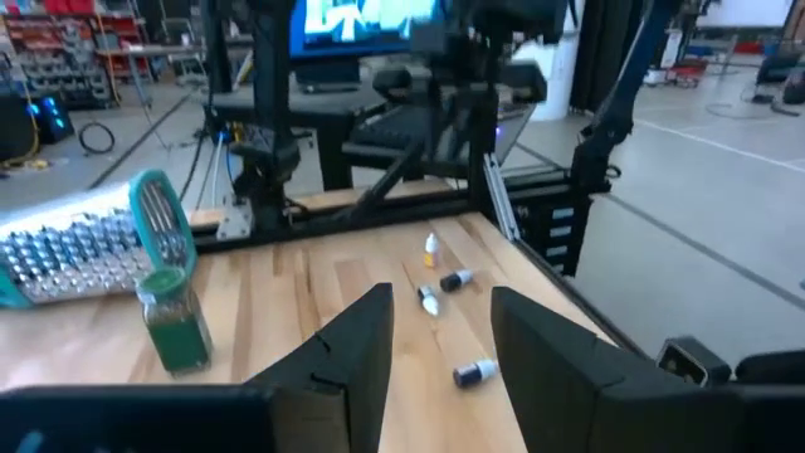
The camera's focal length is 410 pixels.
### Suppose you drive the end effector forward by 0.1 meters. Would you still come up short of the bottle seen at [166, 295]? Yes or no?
Yes

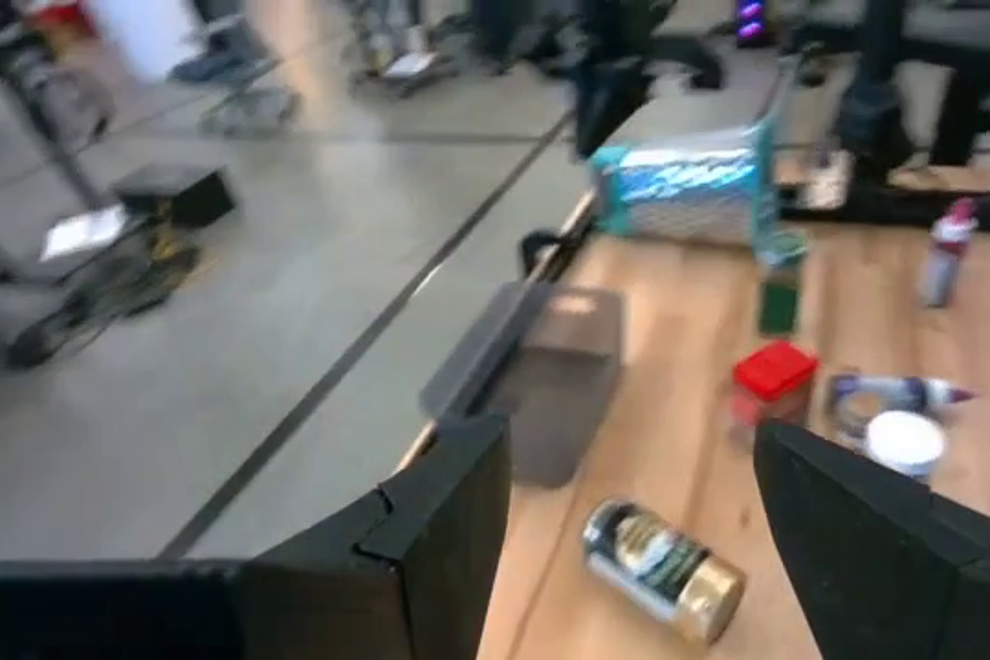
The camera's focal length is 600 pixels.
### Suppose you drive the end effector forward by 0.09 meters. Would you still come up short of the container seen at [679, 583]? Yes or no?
Yes

